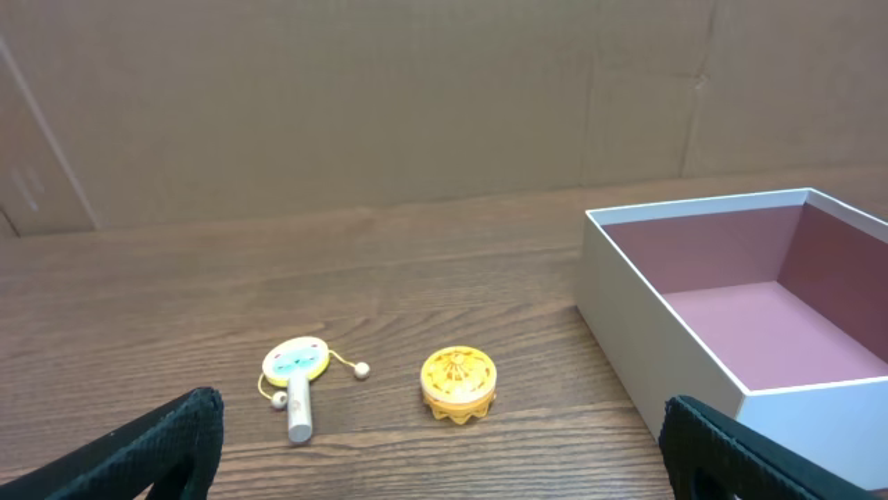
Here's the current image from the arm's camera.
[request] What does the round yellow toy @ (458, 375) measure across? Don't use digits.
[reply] Forty-nine millimetres
